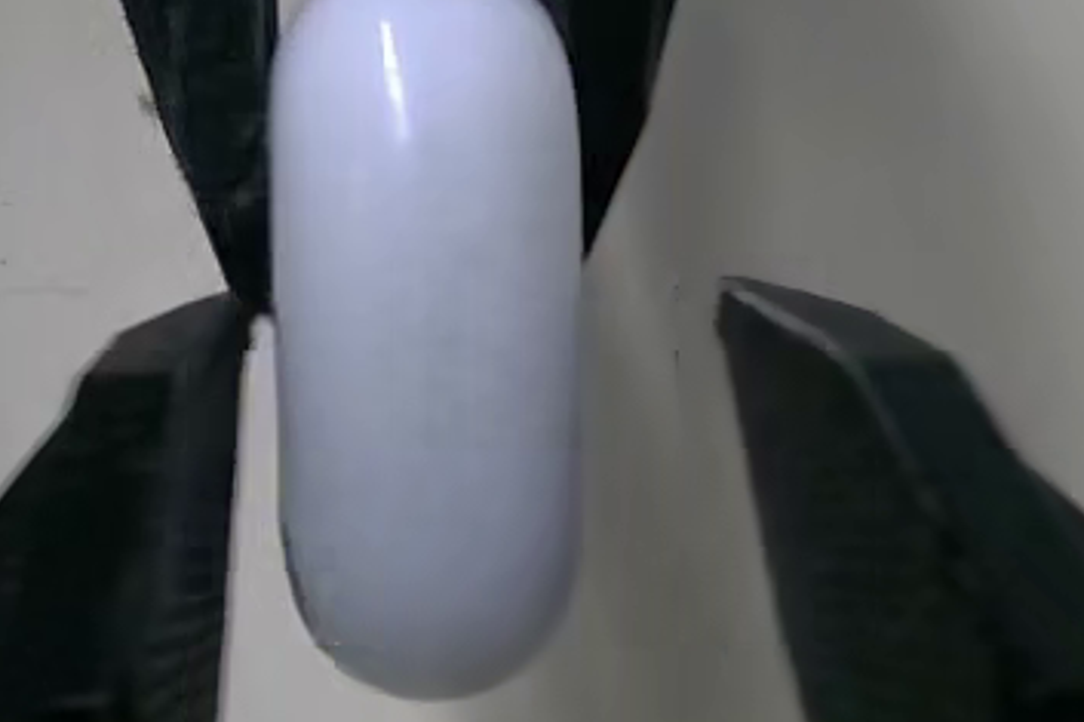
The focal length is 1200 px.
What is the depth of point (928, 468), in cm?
6.9
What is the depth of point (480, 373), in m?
0.078
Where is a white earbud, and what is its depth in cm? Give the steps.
Location: (428, 149)
Endpoints: (278, 325), (579, 319)
Apparent size = sqrt((579 - 278)^2 + (325 - 319)^2) = 301 px
True size: about 2.1 cm
Depth = focal length * true size / apparent size = 1200 * 2.1 / 301 = 8.4 cm
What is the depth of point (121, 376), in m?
0.083
